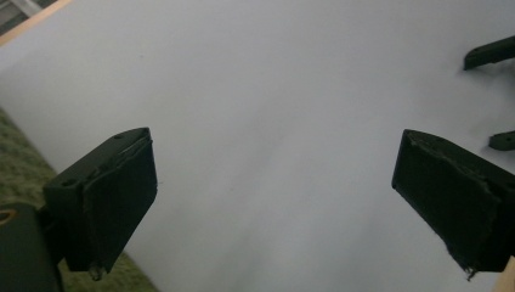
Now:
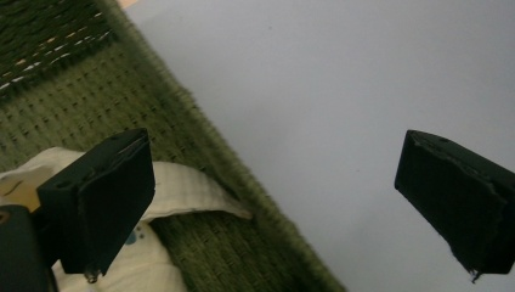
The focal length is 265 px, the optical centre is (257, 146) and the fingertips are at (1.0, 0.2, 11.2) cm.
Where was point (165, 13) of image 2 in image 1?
[29, 59]
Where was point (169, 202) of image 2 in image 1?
out of view
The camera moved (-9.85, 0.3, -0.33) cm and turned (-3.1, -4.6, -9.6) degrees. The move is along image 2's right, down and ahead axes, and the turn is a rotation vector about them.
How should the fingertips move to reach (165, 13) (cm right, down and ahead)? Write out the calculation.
Same point in image 1: (29, 59)
Lens distortion: small
With the camera's turn undone = (29, 59) rotated by (3.1, 4.6, 9.6) degrees = (77, 15)
Disparity in x = 77 - 165 = -88 px
Pixels from centre = 77 - 257 = -180 px
Depth = (focal length * move right - pixels from centre * move ahead) / disparity = (265 * (-9.85) - (-180) * (-0.33)) / (-88) = (-2610.25 - 59.4) / (-88) = -2669.65 / (-88) = 30.3 cm
Right of the camera = (x - centre x) * depth / focal length = (165 - 257) * 30.3 / 265 = -10.5 cm
Down from the camera = (y - centre y) * depth / focal length = (13 - 146) * 30.3 / 265 = -15.2 cm
Offset = (right, down, depth) - fingertips = (-10.5, -15.2, 30.3) - (1.0, 0.2, 11.2) = (-11.5, -15.4, 19.1) cm
Between the fingers? no
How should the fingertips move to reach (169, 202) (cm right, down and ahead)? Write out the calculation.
Same point in image 1: out of view, so can't triangulate
Depth by eye ~ 17.4 cm
Right of the camera = (x - centre x) * depth / focal length = (169 - 257) * 17.4 / 265 = -5.8 cm
Down from the camera = (y - centre y) * depth / focal length = (202 - 146) * 17.4 / 265 = 3.7 cm
Offset = (right, down, depth) - fingertips = (-5.8, 3.7, 17.4) - (1.0, 0.2, 11.2) = (-6.8, 3.5, 6.2) cm
Between the fingers? no
